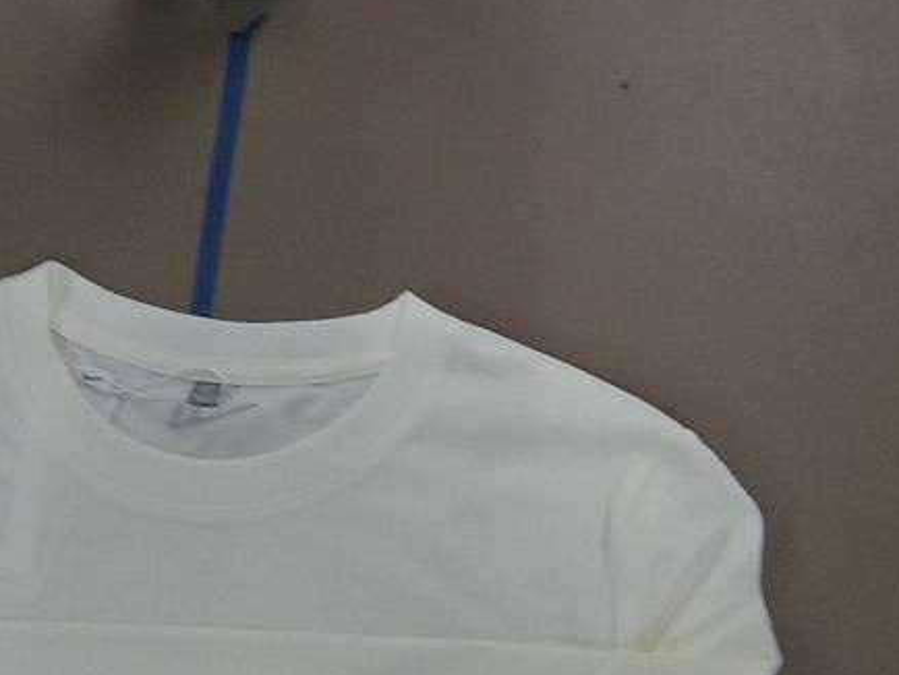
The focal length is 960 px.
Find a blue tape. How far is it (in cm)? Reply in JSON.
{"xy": [239, 42], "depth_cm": 46.2}
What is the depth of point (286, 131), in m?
0.451
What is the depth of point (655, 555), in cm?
40.3
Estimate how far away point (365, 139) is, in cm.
44.9
